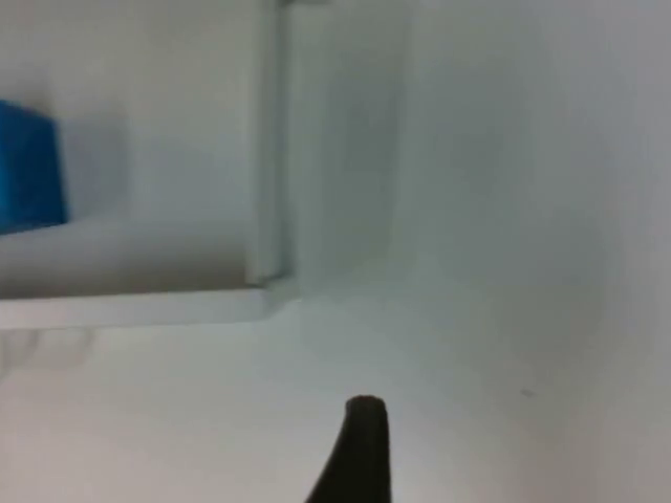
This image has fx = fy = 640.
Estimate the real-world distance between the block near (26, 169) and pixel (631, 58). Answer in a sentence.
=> I'd say 287mm.
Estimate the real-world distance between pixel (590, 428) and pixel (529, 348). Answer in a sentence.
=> I'd say 43mm.
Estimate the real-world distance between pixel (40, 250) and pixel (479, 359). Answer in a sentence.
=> I'd say 226mm.
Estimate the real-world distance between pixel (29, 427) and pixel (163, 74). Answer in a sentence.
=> I'd say 190mm.
